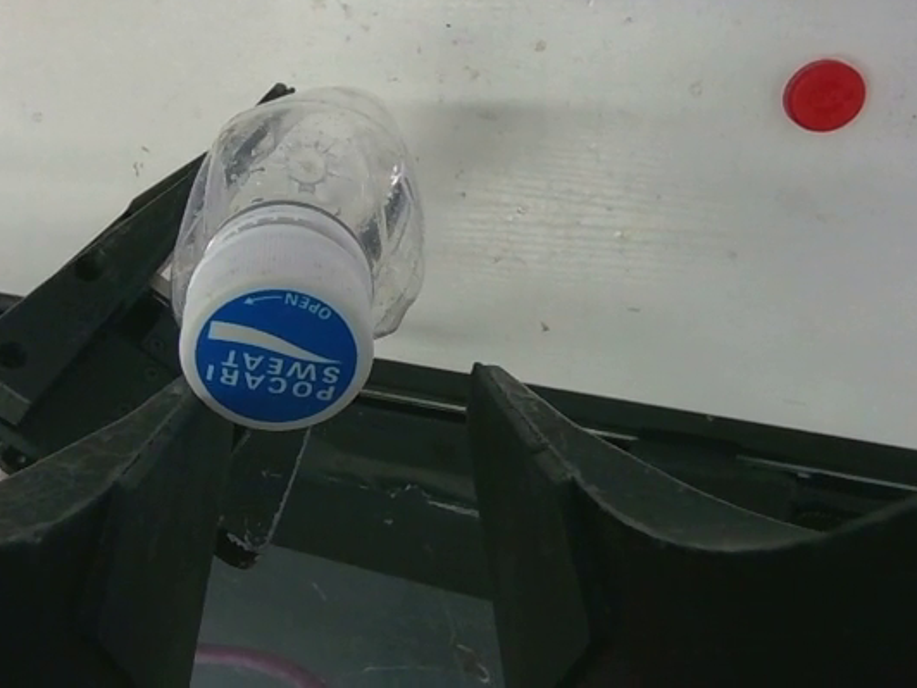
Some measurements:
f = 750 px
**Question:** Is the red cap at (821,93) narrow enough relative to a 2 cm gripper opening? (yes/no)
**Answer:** No

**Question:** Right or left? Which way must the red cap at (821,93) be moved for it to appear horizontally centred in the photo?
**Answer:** left

